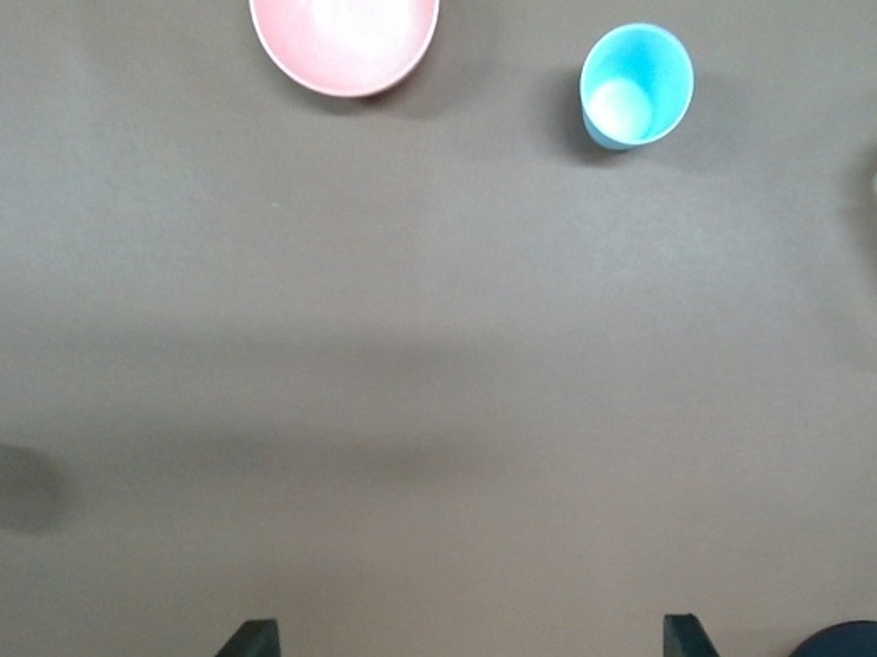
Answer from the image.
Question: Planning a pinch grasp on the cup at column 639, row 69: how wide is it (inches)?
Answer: Around 3.1 inches

